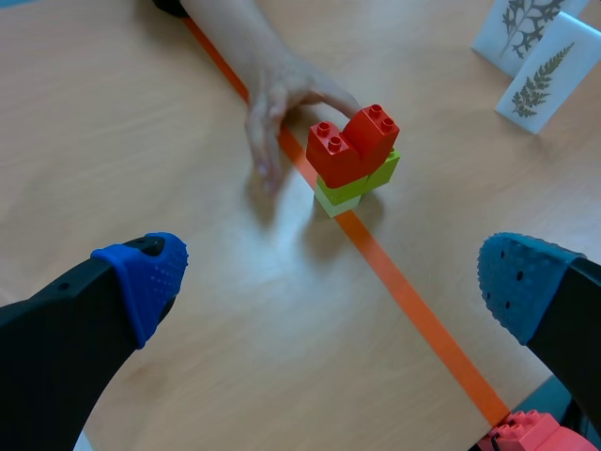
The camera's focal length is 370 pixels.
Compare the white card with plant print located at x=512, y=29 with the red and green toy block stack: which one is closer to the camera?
the red and green toy block stack
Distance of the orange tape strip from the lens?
28cm
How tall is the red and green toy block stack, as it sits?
10cm
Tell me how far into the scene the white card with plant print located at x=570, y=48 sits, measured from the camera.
35cm
